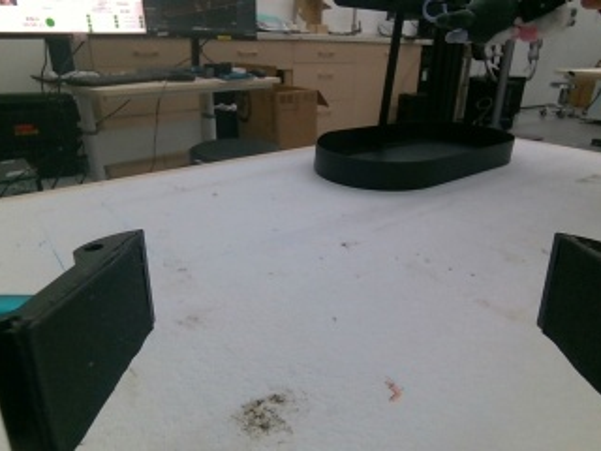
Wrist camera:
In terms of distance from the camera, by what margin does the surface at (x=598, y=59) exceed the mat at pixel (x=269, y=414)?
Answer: 4325 millimetres
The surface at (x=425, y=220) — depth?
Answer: 344 millimetres
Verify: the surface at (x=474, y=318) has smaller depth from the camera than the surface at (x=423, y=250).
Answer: yes
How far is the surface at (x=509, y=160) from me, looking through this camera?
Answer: 520 millimetres
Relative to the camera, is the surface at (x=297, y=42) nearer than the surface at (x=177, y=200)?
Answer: no
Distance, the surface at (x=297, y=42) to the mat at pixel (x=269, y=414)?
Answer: 2899 millimetres
